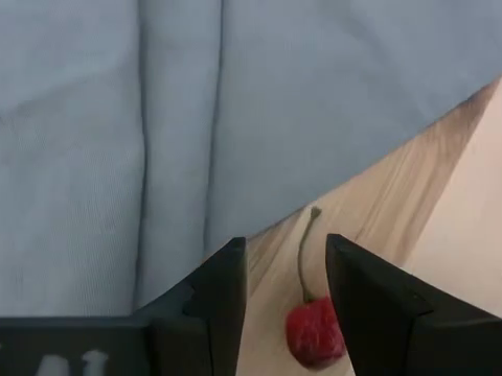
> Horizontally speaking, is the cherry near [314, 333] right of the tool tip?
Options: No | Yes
Yes
